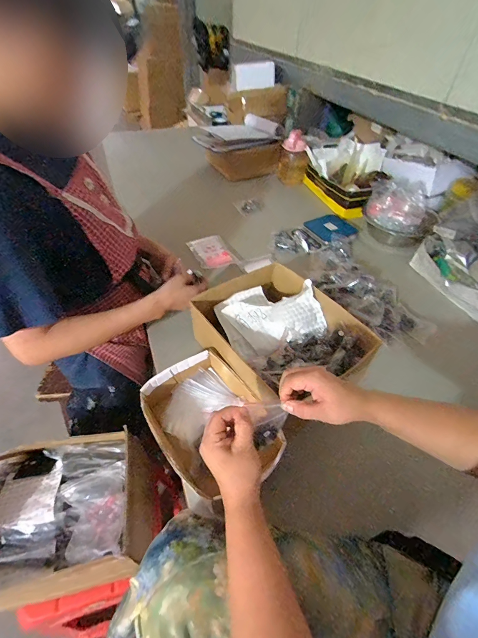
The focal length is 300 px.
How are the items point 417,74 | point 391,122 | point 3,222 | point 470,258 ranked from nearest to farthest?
point 3,222 < point 470,258 < point 417,74 < point 391,122

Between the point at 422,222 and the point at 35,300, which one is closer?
the point at 35,300

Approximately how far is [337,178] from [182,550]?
1304 millimetres

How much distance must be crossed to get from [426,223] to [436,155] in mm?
251

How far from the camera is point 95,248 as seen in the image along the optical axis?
23.30 inches

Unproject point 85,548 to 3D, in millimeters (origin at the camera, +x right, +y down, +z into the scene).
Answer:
(-266, 397, 523)

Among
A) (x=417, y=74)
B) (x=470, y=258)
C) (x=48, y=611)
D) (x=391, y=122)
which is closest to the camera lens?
(x=48, y=611)

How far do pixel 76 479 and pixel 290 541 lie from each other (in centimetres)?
49.6

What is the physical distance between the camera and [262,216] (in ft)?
4.10

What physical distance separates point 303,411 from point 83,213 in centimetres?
51.6

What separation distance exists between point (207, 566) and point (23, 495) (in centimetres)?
54.1

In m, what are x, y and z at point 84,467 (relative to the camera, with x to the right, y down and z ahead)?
(-0.341, 0.327, 0.663)

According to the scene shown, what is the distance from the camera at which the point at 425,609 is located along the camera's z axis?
0.35 metres

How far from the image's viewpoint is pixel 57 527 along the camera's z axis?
23.20 inches

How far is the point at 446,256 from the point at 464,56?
48.1cm

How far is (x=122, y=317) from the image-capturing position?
61.8cm

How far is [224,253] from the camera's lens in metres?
0.97

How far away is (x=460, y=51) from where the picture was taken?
2.442 feet

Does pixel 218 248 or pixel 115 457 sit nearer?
pixel 115 457

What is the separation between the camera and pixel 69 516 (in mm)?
605

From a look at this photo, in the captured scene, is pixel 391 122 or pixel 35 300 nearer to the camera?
pixel 35 300

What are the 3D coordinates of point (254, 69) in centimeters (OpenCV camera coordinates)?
(8.0, -131.0, 158.3)

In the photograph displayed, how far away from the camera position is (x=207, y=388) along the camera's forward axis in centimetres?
62.7
